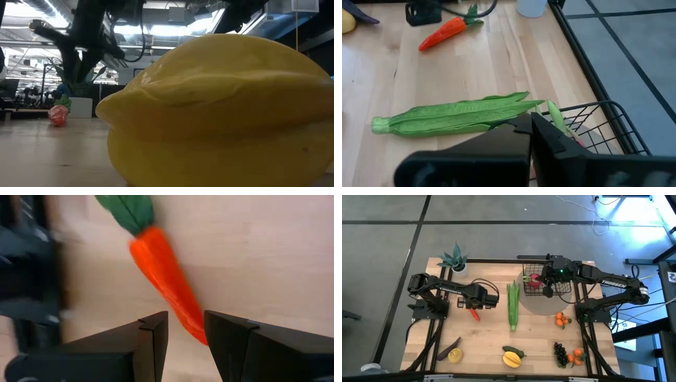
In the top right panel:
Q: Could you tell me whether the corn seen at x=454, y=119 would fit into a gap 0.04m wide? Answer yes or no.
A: no
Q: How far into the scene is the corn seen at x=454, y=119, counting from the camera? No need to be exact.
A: 13in
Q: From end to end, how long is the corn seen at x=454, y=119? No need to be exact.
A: 12in
